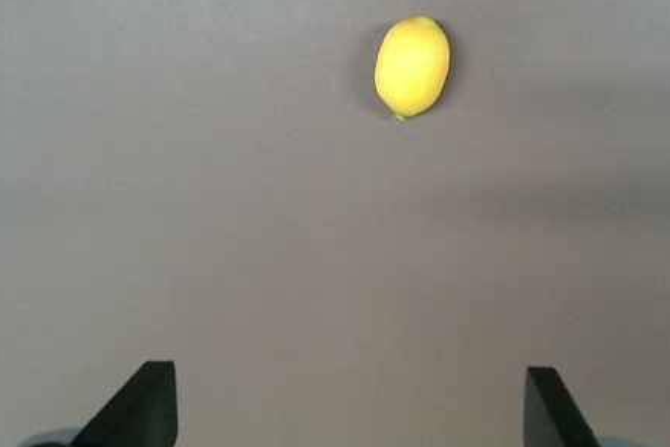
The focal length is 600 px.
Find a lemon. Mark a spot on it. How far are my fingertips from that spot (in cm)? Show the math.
Where the fingertips would meet: pixel (351, 396), depth ≈ 16.4 cm
Lemon: pixel (412, 58), depth ≈ 49.6 cm
Ahead = object depth - fingertip depth = 49.6 - 16.4 = 33.2 cm
Right of the fingertips ≈ 3.0 cm
Down from the fingertips ≈ -15.7 cm
Distance = √(ahead² + right² + down²) = √(33.2² + 3.0² + (-15.7)²) = 36.8 cm
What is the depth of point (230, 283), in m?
0.61
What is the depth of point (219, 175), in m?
0.59
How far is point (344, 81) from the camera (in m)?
0.56
